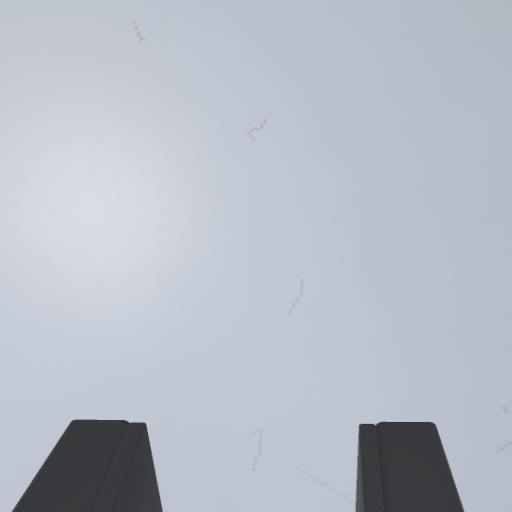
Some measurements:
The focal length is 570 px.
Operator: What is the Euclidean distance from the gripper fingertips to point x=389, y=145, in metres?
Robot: That's about 0.098 meters.
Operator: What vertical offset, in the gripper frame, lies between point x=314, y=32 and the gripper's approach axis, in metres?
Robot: Roughly 0.047 meters up.
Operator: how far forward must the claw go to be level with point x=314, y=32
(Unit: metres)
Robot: Approximately 0.109 meters.
